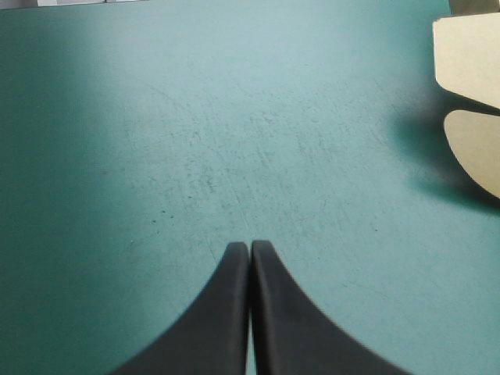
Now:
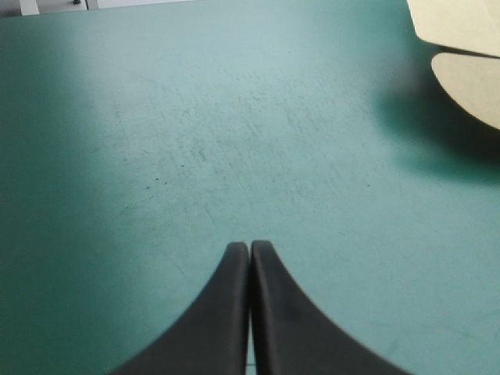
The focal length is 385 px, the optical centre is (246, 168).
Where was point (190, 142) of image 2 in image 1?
[198, 169]
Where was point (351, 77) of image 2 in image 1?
[367, 99]
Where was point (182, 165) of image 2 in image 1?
[189, 196]
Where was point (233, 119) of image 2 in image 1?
[244, 143]
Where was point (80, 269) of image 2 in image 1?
[84, 312]
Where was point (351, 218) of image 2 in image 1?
[355, 268]
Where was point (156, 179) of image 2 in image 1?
[162, 211]
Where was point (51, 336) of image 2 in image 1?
out of view
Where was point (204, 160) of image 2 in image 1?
[211, 191]
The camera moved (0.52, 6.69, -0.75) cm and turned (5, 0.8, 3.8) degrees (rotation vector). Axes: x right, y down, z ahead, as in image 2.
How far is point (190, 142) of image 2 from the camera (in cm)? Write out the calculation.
Same point in image 1: (198, 169)
Lens distortion: small
Corrected for the turn = (198, 169) rotated by (-5, -0.8, -3.8) degrees = (194, 206)
Shift in y = 206 − 142 = 64 px
Pixels from centre = 206 − 168 = 38 px
Depth = (focal length × move down − pixels from centre × move ahead) ÷ shift = (385 × 6.69 − 38 × (-0.75)) ÷ 64 = (2575.65 − (-28.5)) ÷ 64 = 2604.15 ÷ 64 = 40.7 cm
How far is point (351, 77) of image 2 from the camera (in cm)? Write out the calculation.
Same point in image 1: (367, 99)
Lens distortion: small
Corrected for the turn = (367, 99) rotated by (-5, -0.8, -3.8) degrees = (356, 126)
Shift in y = 126 − 77 = 49 px
Pixels from centre = 126 − 168 = -42 px
Depth = (focal length × move down − pixels from centre × move ahead) ÷ shift = (385 × 6.69 − (-42) × (-0.75)) ÷ 49 = (2575.65 − 31.5) ÷ 49 = 2544.15 ÷ 49 = 51.9 cm
